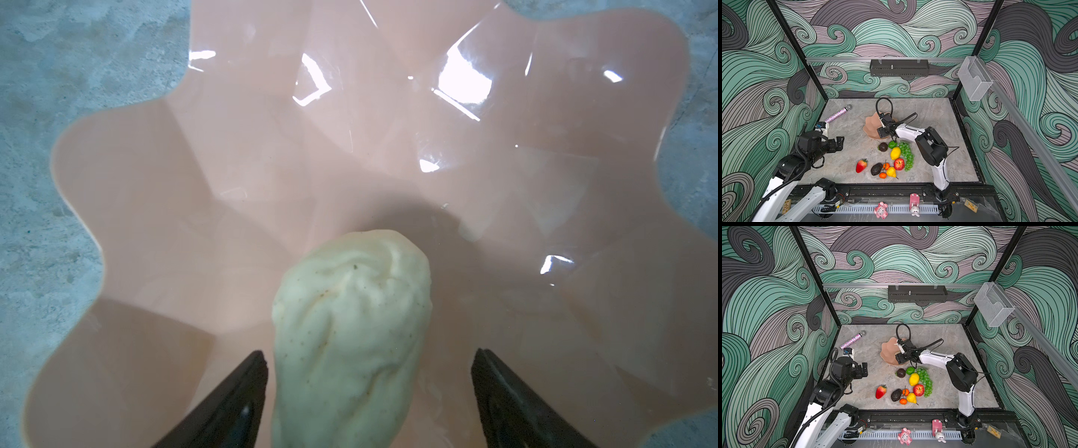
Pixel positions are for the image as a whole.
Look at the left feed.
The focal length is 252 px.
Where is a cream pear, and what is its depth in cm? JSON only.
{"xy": [350, 310], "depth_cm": 7.9}
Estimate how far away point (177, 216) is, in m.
0.13
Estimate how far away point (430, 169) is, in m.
0.15
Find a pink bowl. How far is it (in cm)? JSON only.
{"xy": [272, 135], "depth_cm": 14.3}
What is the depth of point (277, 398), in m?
0.08
